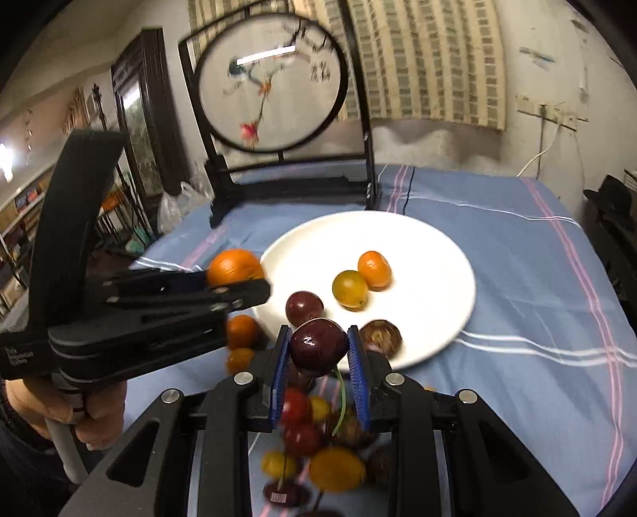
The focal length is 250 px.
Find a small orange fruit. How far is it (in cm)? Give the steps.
Pixel: (374, 270)
Edges: (364, 253), (386, 288)
Span in the image = sqrt((386 - 364)^2 + (288 - 253)^2) = 41 px
Real span: about 4.7 cm
Distance = focal length * real span / span in the image = 250 * 4.7 / 41 = 28.7 cm
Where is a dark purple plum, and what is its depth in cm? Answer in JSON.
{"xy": [318, 348], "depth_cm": 10.5}
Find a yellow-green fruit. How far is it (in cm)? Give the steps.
Pixel: (350, 289)
Edges: (350, 270), (350, 310)
Span in the image = 310 - 270 = 40 px
Real span: about 4.2 cm
Distance = focal length * real span / span in the image = 250 * 4.2 / 40 = 26.2 cm
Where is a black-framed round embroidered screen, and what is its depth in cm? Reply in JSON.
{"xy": [270, 83], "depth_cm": 33.6}
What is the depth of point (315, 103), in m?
0.354
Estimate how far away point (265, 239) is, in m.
0.419
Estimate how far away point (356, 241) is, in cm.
35.2
